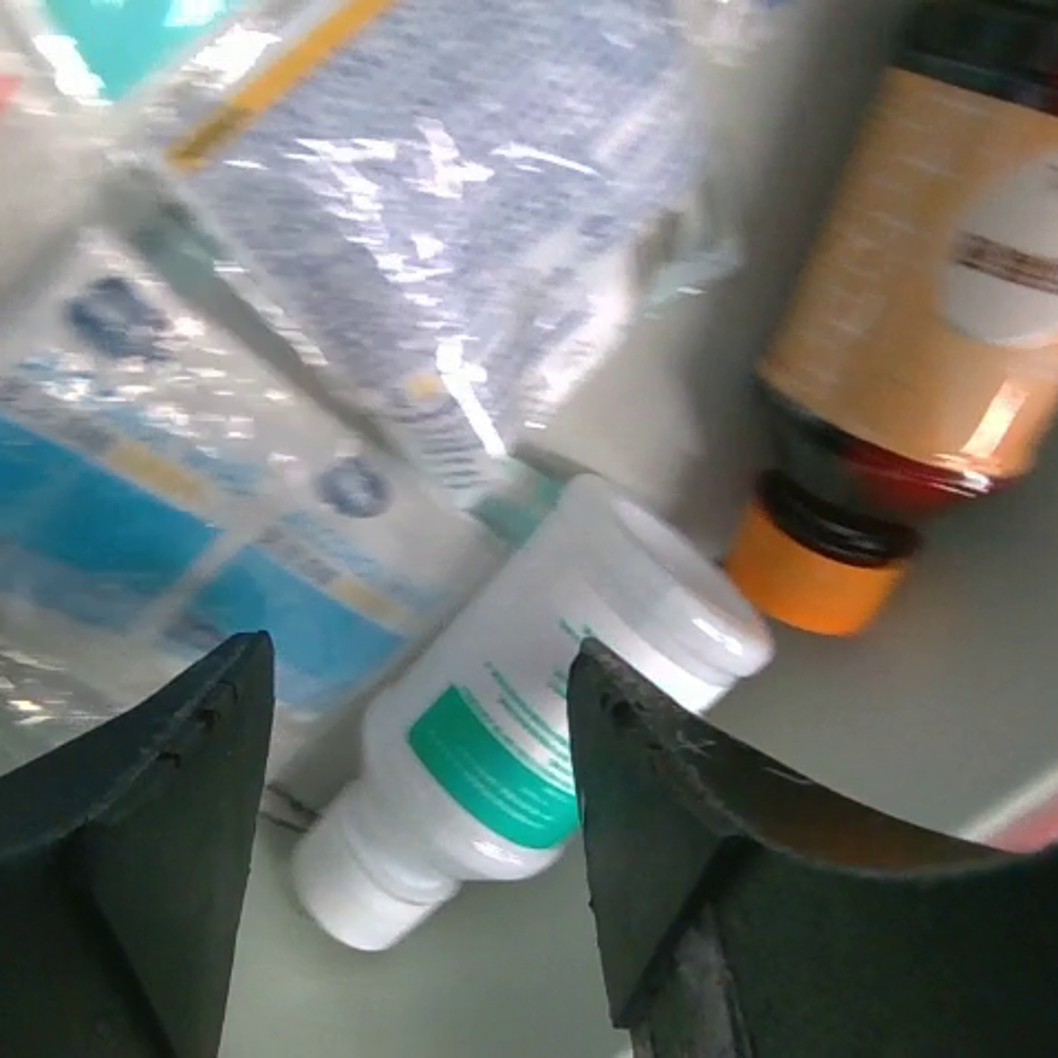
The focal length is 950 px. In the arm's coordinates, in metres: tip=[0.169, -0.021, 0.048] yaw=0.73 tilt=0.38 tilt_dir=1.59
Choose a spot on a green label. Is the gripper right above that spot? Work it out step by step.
Green label: pixel (512, 792)
Going straight down, the gripper lands at: (390, 590)
Error right in the image ≈ 0.015 m
Error up in the image ≈ -0.025 m
Image right, in the arm's axes = (cos(yaw), sin(yaw)) = (cos(0.73), sin(0.73)) = (0.745, 0.667)
Image up, in the arm's axes = (-sin(yaw), cos(yaw)) = (-0.667, 0.745)
Move = error right · image right + error up · image up = 0.015 · (0.745, 0.667) + (-0.025) · (-0.667, 0.745) = (0.028, -0.009) m
New position = tip + move = (0.169, -0.021) + (0.028, -0.009) = (0.197, -0.030) m
Distance to move = √(0.028² + (-0.009)²) = 0.029 m
Lined up (within 0.02 m)? 0.029 ≥ 0.02, so no
